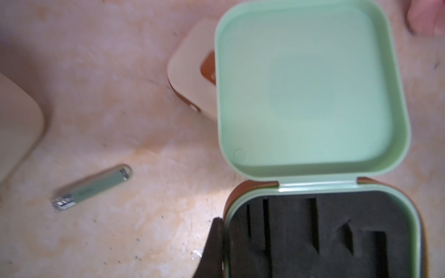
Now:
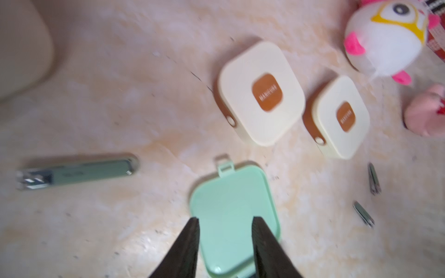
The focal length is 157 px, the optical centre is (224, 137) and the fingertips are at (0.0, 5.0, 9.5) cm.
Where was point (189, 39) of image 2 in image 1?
[137, 52]
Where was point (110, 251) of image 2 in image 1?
[132, 239]
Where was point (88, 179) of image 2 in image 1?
[98, 192]
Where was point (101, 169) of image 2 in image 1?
[103, 182]
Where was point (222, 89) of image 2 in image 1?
[172, 84]
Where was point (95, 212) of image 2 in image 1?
[112, 214]
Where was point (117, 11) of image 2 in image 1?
[74, 58]
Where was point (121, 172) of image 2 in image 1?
[119, 180]
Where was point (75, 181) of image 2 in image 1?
[90, 196]
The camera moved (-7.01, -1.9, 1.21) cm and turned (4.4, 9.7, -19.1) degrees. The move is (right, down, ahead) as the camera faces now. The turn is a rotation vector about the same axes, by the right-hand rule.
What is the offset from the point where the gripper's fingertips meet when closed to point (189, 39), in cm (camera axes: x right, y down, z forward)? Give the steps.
Match in image 1: (137, 52)
Lens distortion: small
Corrected for the turn = (137, 52) rotated by (-4.4, -9.7, 19.1) degrees = (138, 31)
Shift in x = 138 - 189 = -51 px
Pixels from centre = 138 - 224 = -86 px
Depth = (focal length * move right - pixels from centre * move ahead) / shift = (157 * (-7.01) - (-86) * 1.21) / (-51) = (-1100.57 - (-104.06)) / (-51) = -996.51 / (-51) = 19.5 cm
Right of the camera ~ -4.3 cm
Down from the camera ~ -11.4 cm
From the fingertips = (right, down, depth) - fingertips = (-4.3, -11.4, 19.5) - (0.0, 5.0, 9.5) = (-4.3, -16.4, 10.0) cm
Would the fingertips close on that exact spot? no
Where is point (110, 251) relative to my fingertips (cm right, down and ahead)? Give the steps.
Match in image 1: (132, 239)
Lens distortion: small
Corrected for the turn = (132, 239) rotated by (-4.4, -9.7, 19.1) degrees = (47, 225)
Shift in x = 47 - 110 = -63 px
Pixels from centre = 47 - 224 = -177 px
Depth = (focal length * move right - pixels from centre * move ahead) / shift = (157 * (-7.01) - (-177) * 1.21) / (-63) = (-1100.57 - (-214.17)) / (-63) = -886.4 / (-63) = 14.1 cm
Right of the camera ~ -10.3 cm
Down from the camera ~ 9.7 cm
From the fingertips = (right, down, depth) - fingertips = (-10.3, 9.7, 14.1) - (0.0, 5.0, 9.5) = (-10.3, 4.7, 4.6) cm
Would the fingertips close on that exact spot? no
